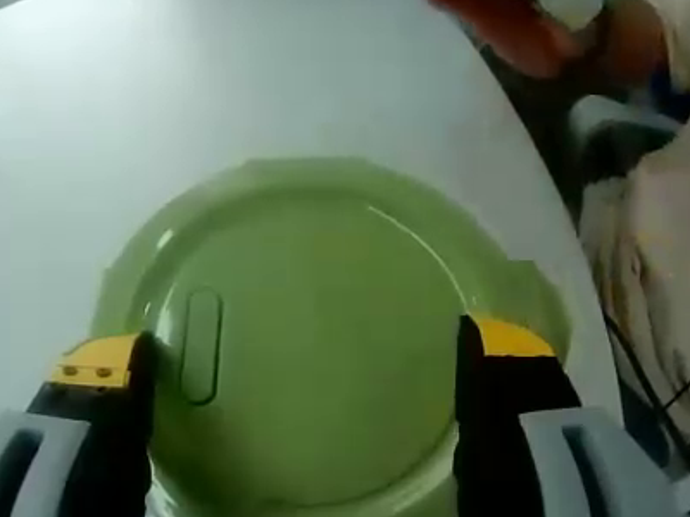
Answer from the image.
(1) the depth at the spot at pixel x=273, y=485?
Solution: roughly 10.1 cm
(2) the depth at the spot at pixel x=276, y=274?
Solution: roughly 13.4 cm
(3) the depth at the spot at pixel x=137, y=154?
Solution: roughly 24.0 cm
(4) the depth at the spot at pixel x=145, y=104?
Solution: roughly 26.5 cm
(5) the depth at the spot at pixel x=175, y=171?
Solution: roughly 23.6 cm
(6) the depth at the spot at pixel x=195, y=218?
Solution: roughly 13.9 cm
